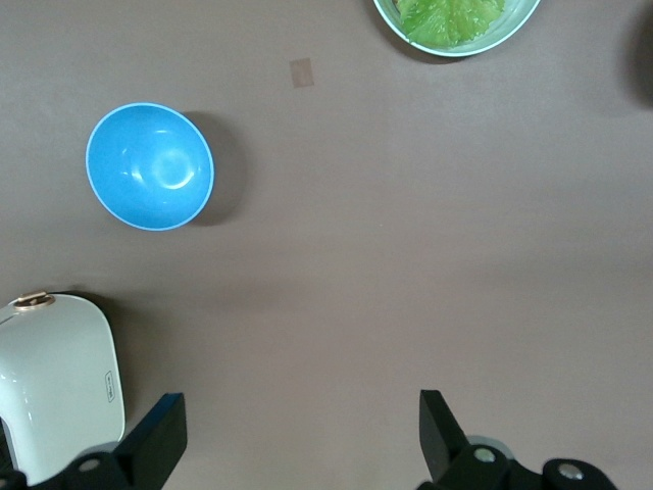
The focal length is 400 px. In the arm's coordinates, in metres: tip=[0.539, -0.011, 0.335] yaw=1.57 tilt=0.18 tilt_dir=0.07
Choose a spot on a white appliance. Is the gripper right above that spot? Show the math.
White appliance: pixel (62, 407)
Going straight down, the gripper lands at: (317, 227)
Error right in the picture ≈ -0.271 m
Error up in the picture ≈ -0.164 m
Picture right, in the arm's axes = (cos(yaw), sin(yaw)) = (cos(1.57), sin(1.57)) = (0.001, 1.000)
Picture up, in the arm's axes = (-sin(yaw), cos(yaw)) = (-1.000, 0.001)
Move = error right × picture right + error up × picture up = -0.271 × (0.001, 1.000) + (-0.164) × (-1.000, 0.001) = (0.164, -0.271) m
New position = tip + move = (0.539, -0.011) + (0.164, -0.271) = (0.703, -0.282) m
Length of the move = √(0.164² + (-0.271)²) = 0.317 m
Lined up (within 0.02 m)? 0.317 ≥ 0.02, so no
